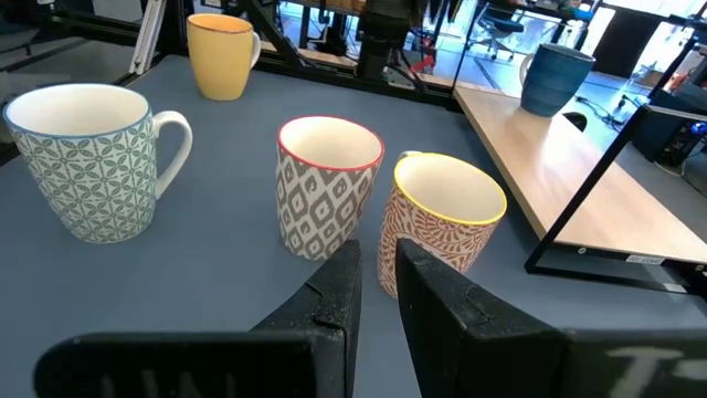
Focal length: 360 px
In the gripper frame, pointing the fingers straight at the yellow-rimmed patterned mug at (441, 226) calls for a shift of 0.045 m to the right and 0.040 m down.
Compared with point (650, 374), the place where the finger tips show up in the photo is higher.
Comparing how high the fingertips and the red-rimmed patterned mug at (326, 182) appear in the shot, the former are lower.
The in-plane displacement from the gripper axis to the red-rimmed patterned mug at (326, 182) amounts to 0.029 m to the left and 0.022 m down.
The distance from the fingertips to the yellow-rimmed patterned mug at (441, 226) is 0.127 m.
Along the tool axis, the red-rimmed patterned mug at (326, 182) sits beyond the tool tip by 0.145 m.
